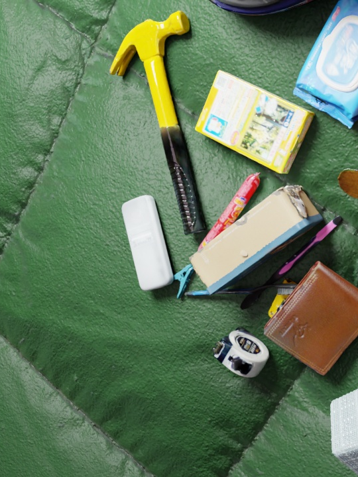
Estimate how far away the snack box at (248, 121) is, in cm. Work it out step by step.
Edges: (205, 100), (301, 145)
Physical size ≈ 13.8 cm
Apparent size = √((301 - 205)² + (145 - 100)²) = 106 px
Focal length ≈ 610 px
Depth = focal length × physical size / apparent size = 610 × 13.8 / 106 = 79.4 cm
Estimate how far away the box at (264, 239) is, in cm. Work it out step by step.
Edges: (198, 276), (310, 198)
Physical size ≈ 17.8 cm
Apparent size = √((310 - 198)² + (276 - 198)²) = 136 px
Depth = focal length × physical size / apparent size = 610 × 17.8 / 136 = 79.8 cm
